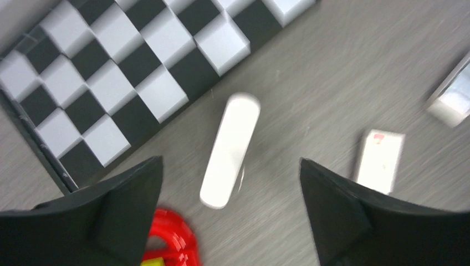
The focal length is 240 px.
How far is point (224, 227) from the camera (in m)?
0.258
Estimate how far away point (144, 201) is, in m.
0.119
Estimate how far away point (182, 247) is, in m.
0.245
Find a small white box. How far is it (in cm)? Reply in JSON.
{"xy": [377, 166], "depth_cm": 22.7}
